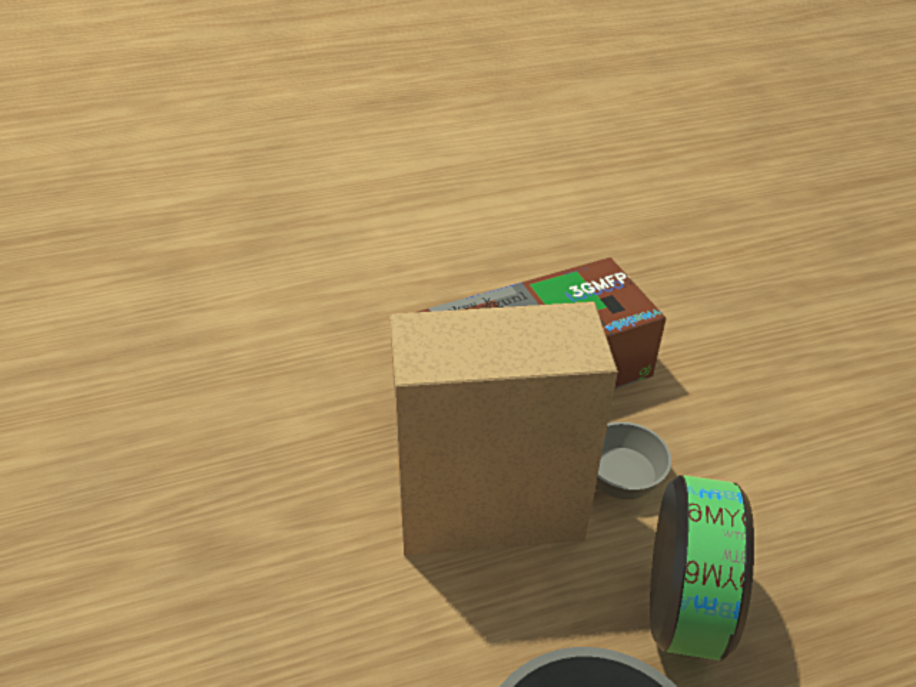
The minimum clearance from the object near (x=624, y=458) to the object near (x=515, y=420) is 0.7cm.
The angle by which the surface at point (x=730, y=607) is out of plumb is 33 deg.
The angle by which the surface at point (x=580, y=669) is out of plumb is 0 deg.
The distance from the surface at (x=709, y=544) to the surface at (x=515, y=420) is 10.3cm.
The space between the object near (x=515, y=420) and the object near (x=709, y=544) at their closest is 3.6cm.
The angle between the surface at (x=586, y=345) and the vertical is 90 deg.
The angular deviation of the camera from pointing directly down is 47 deg.
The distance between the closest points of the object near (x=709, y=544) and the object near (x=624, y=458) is 2.7cm.
